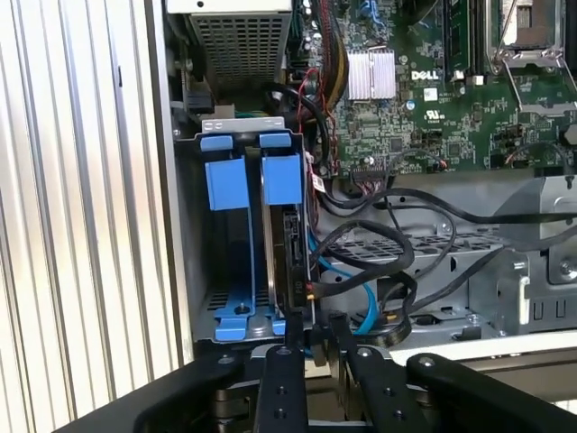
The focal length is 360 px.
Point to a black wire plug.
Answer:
(311, 290)

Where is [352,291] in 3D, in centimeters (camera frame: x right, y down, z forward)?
(4.7, 5.2, 26.2)

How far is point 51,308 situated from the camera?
1.096ft

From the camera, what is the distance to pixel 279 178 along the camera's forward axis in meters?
0.19

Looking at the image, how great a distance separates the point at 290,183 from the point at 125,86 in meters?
0.23

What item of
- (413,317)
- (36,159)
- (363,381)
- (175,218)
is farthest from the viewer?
(36,159)

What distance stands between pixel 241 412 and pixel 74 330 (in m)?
0.31

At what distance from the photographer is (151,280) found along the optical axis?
13.61 inches

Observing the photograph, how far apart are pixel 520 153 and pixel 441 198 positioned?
8.8 cm

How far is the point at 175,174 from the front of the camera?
0.18m

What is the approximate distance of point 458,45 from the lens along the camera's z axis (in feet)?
1.05

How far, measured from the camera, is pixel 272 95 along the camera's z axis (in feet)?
0.97

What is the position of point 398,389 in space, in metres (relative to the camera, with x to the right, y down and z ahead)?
(0.027, 0.041, 0.086)

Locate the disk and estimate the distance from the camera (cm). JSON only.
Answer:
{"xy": [290, 253], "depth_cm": 20.2}

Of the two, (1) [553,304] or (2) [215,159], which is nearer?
(2) [215,159]

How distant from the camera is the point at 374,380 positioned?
0.09 m

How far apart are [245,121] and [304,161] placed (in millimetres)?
38

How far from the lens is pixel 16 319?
1.085ft

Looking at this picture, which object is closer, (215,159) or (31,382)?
(215,159)
